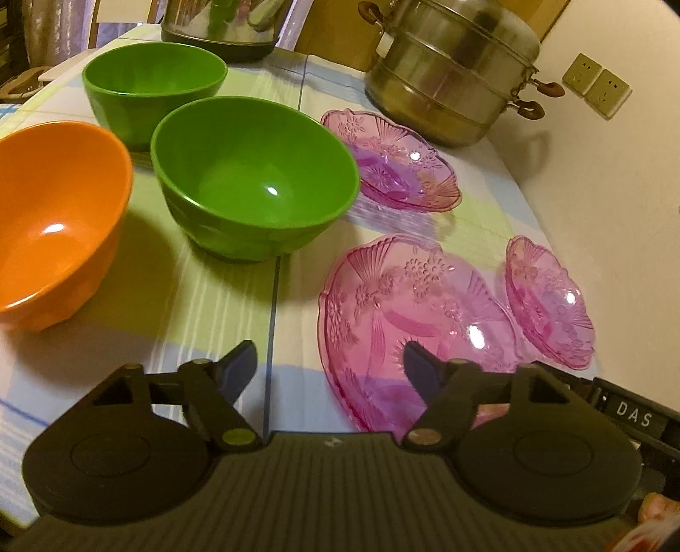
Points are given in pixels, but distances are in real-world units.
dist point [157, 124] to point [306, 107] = 24.9 centimeters
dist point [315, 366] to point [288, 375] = 2.1 centimeters
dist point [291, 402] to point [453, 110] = 46.4 centimeters
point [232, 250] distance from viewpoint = 19.4 centimeters
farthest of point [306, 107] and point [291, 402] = Point [306, 107]
